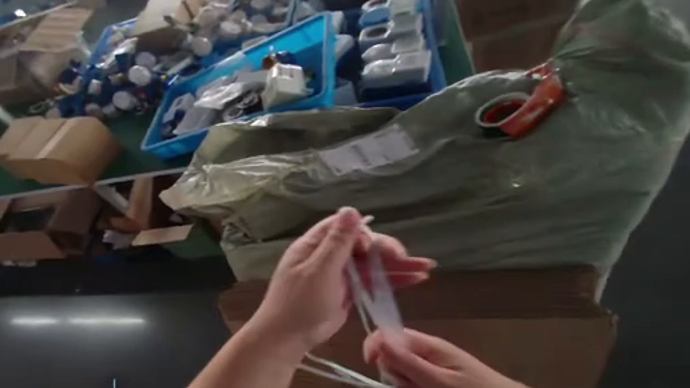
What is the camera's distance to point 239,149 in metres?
1.09

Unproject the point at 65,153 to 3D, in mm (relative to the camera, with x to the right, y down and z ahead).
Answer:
(-836, -181, 1181)

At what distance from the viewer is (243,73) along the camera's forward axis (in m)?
1.25

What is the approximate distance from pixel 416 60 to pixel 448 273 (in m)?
0.68

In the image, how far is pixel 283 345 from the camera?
275 millimetres

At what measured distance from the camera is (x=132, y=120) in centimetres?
148.5

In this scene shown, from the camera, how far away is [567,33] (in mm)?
976

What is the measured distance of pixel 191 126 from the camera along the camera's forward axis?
120.1cm

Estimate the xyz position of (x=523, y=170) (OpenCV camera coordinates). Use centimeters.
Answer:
(32.2, -4.5, 93.1)

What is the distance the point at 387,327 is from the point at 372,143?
705 millimetres

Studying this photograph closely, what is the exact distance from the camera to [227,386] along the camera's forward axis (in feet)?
0.83

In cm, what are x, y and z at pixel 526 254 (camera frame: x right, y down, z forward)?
(39.7, 19.0, 104.4)

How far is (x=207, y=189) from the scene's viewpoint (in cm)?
80.9

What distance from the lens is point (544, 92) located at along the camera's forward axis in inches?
35.75

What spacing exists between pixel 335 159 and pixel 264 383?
0.75 metres
